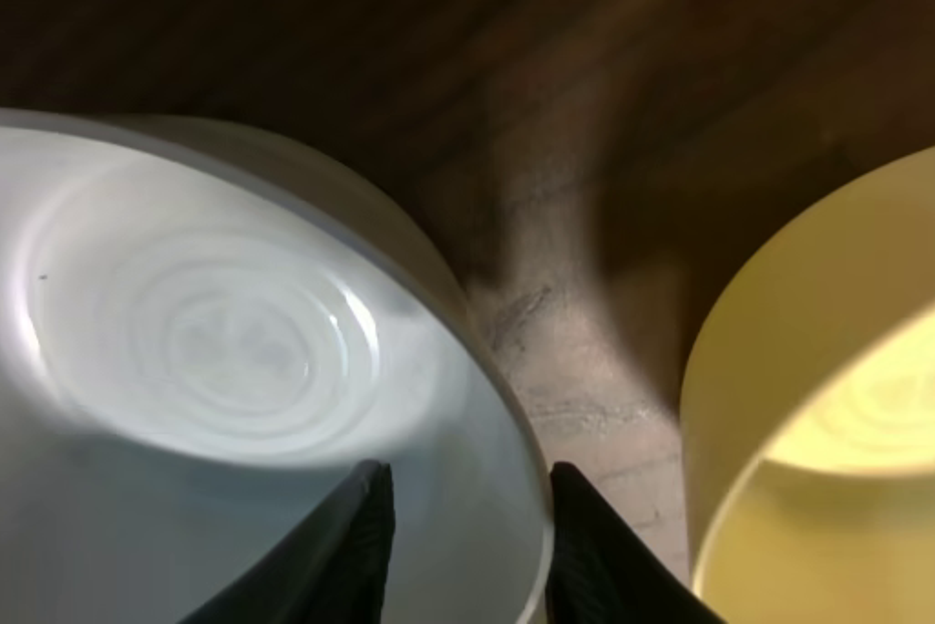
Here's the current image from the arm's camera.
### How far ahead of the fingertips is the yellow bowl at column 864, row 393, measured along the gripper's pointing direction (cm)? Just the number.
3.2

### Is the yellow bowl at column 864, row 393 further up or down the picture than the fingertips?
up

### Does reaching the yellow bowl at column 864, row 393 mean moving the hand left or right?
right

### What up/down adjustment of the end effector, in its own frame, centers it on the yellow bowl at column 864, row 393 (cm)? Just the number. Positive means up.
+0.1

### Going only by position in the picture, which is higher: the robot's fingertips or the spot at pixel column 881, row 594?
the robot's fingertips

